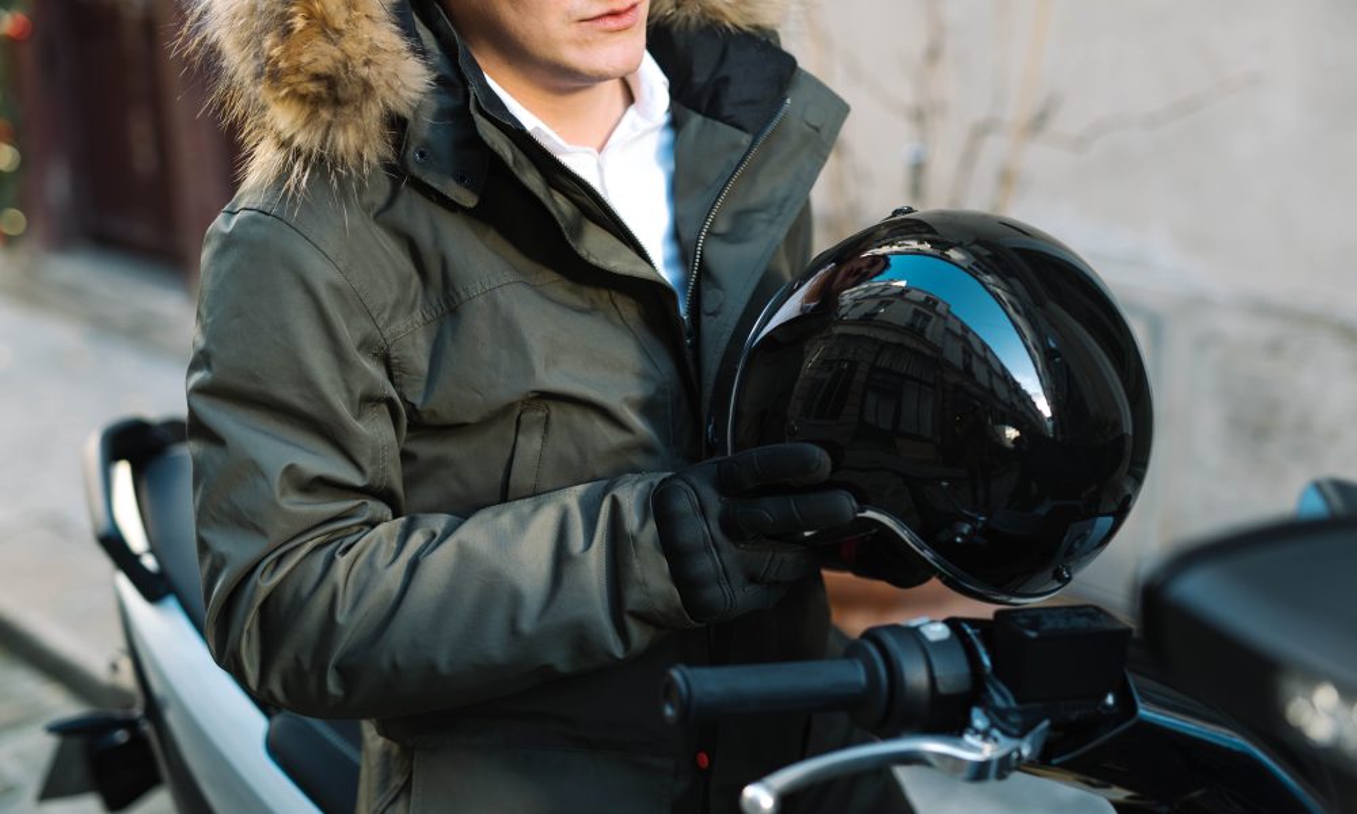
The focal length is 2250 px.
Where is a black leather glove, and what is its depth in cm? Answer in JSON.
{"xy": [745, 525], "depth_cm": 130.2}
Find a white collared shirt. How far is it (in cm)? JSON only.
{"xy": [630, 166], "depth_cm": 164.8}
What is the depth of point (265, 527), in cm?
138.3
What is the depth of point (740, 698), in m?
1.163
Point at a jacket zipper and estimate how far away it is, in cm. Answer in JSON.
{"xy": [713, 216], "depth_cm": 157.0}
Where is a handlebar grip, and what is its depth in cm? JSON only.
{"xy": [767, 688], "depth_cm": 117.1}
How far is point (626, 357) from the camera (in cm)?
149.6
